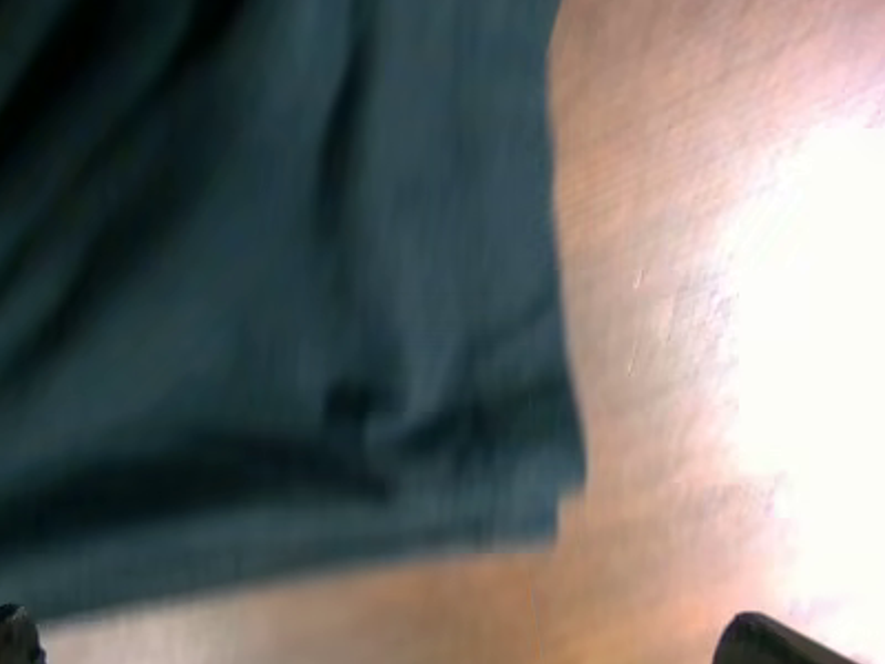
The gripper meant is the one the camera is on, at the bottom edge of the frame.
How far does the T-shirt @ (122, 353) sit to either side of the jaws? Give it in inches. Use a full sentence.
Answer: Laterally, the T-shirt @ (122, 353) lies away from the gripper tips by 2.8 inches left.
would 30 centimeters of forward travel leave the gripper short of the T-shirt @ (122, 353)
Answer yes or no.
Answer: no
